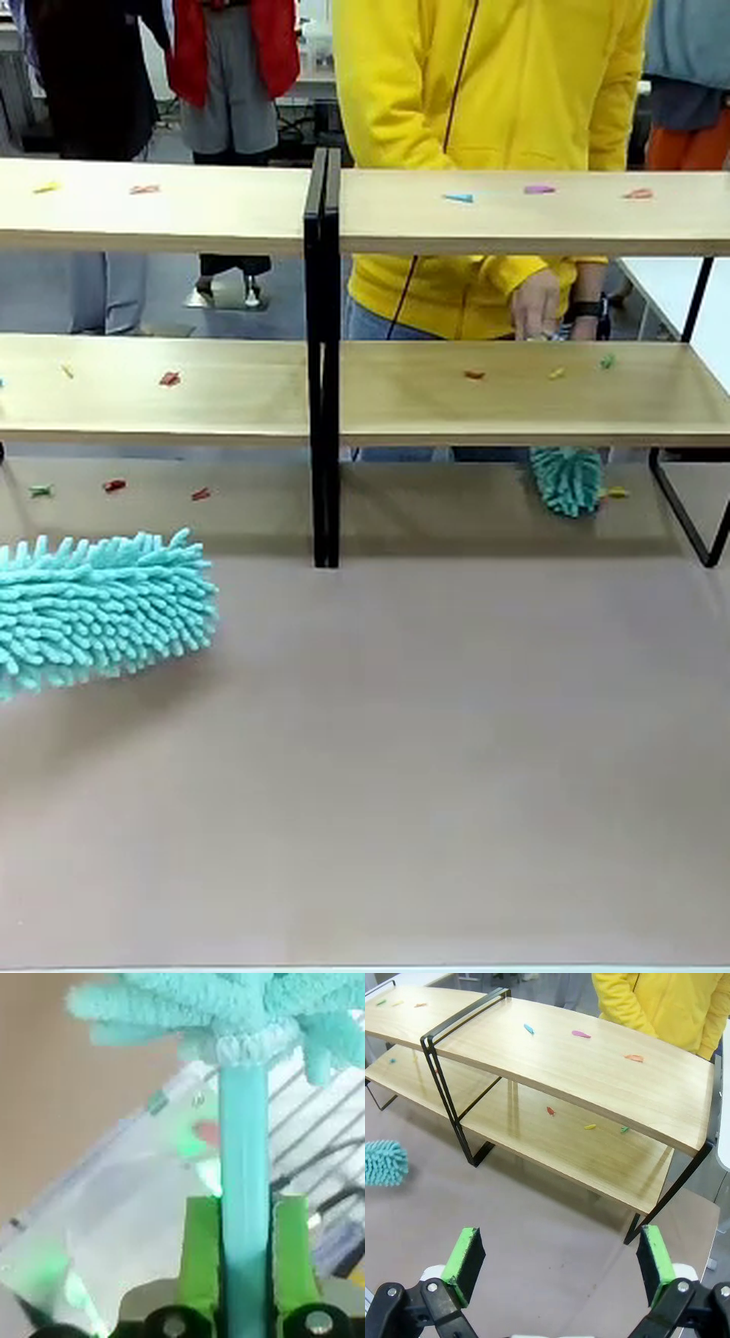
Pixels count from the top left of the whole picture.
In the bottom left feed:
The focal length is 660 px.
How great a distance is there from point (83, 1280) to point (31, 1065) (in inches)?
10.24

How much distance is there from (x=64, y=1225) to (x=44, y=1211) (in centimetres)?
2.1

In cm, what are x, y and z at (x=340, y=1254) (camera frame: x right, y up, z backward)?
(16.8, -11.0, -70.0)

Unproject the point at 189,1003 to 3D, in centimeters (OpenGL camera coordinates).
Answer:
(0.1, 2.7, -11.4)

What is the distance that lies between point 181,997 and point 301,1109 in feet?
1.630

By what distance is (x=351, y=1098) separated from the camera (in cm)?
61.6

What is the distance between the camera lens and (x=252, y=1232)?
0.135 meters

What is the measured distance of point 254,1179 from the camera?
133mm

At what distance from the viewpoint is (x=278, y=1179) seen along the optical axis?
61.5 cm

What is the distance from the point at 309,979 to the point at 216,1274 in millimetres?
58

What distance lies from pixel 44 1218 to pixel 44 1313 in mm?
96

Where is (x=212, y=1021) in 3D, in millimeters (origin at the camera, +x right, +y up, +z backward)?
(5, 24, -119)

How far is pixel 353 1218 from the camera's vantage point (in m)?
0.679

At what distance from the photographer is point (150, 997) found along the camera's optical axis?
0.118m

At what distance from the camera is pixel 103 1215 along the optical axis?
0.539 metres

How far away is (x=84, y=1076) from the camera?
1.147 ft

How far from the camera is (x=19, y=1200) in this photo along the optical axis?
1.219 feet
